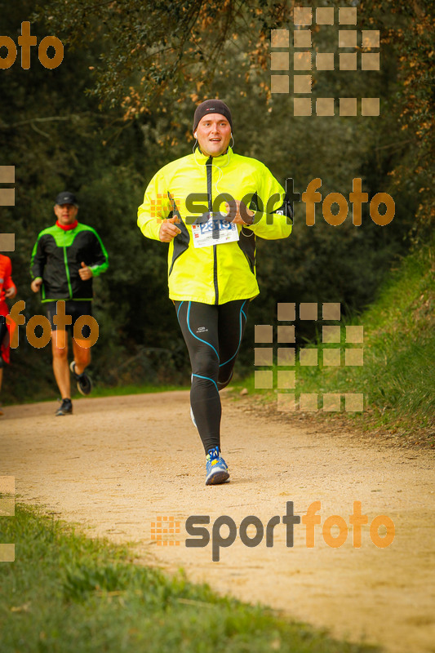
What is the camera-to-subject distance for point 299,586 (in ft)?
20.3

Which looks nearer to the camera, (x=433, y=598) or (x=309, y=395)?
(x=433, y=598)

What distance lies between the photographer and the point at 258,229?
11469 mm

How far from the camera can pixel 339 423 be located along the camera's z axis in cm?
1656

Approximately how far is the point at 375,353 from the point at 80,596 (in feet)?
43.2

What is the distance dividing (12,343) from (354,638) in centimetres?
1763

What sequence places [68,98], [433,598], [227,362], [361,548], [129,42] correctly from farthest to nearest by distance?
[68,98] > [129,42] > [227,362] > [361,548] > [433,598]

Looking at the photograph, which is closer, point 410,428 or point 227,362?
point 227,362

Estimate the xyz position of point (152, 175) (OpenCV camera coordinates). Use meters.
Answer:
(-1.70, -3.95, 45.03)

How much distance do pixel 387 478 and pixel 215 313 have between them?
5.51 ft

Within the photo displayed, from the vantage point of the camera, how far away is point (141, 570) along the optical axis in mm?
6527

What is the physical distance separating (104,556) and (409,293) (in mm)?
15648

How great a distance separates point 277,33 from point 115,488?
10624 mm

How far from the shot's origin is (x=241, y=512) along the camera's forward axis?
8789mm

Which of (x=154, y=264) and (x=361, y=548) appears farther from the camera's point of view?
(x=154, y=264)

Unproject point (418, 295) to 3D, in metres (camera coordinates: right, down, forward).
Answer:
(2.48, -0.38, 21.34)

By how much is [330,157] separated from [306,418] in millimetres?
26908

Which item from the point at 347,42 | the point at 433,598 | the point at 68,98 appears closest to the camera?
the point at 433,598

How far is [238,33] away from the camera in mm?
20578

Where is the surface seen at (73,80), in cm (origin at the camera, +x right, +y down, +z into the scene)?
(-350, -597, 4181)

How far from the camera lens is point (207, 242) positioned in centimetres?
1112

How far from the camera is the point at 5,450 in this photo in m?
15.1

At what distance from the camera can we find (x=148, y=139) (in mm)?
44937
